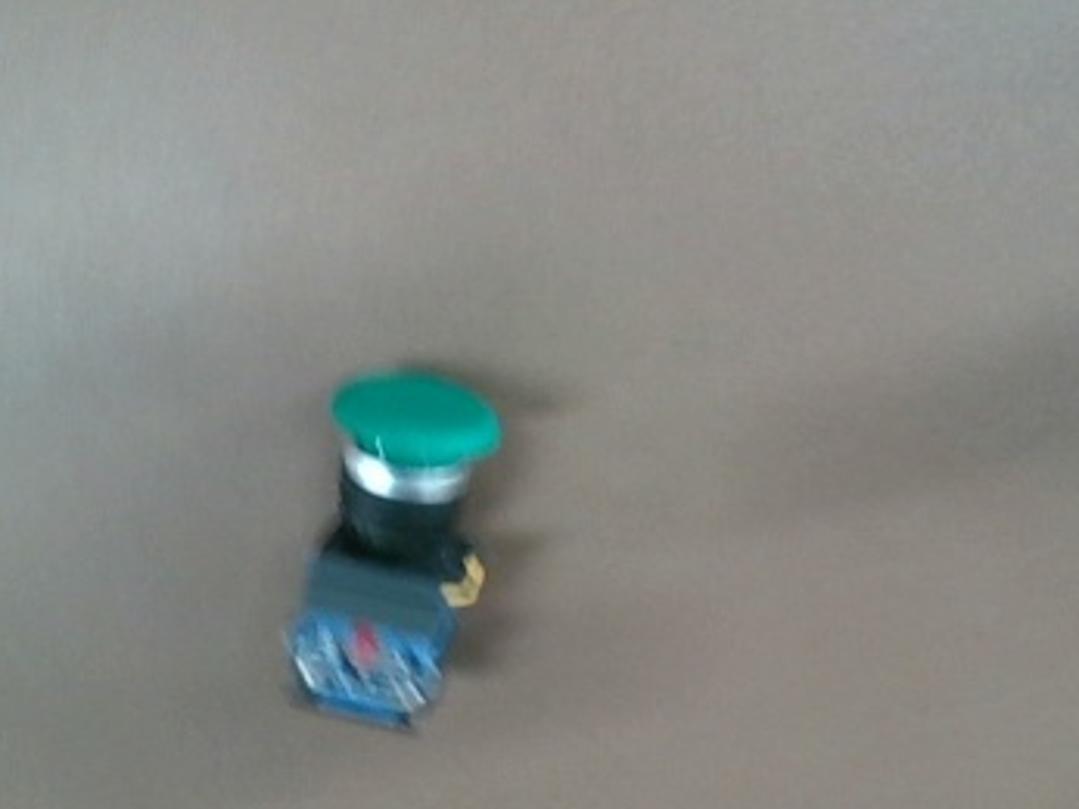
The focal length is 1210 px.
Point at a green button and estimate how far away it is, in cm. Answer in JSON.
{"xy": [415, 421], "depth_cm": 26.8}
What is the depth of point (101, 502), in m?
0.30
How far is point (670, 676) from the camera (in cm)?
30.6
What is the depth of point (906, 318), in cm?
27.8
